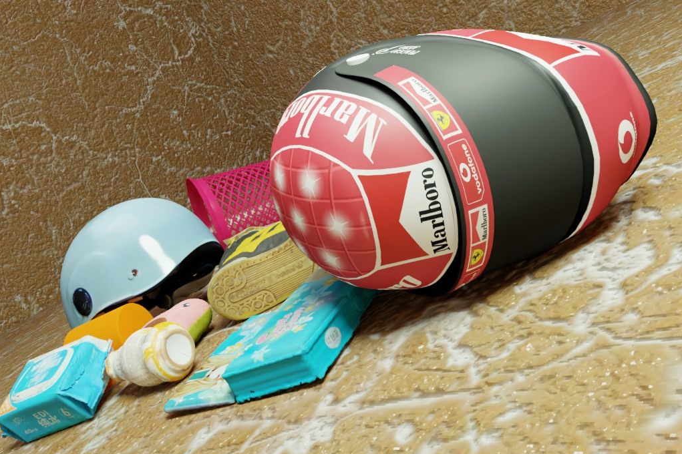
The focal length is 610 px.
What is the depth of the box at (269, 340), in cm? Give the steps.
Endpoints: (173, 412), (350, 284)
True size ≈ 20.9 cm
Size in pixels = sqrt((350 - 173)^2 + (412 - 284)^2) = 218 px
Distance from the camera = focal length * true size / size in pixels = 610 * 20.9 / 218 = 58.5 cm
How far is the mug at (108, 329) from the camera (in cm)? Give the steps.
Endpoints: (64, 344), (142, 307)
True size ≈ 11.0 cm
Size in pixels = sqrt((142 - 64)^2 + (344 - 307)^2) = 86 px
Distance from the camera = focal length * true size / size in pixels = 610 * 11.0 / 86 = 78.0 cm
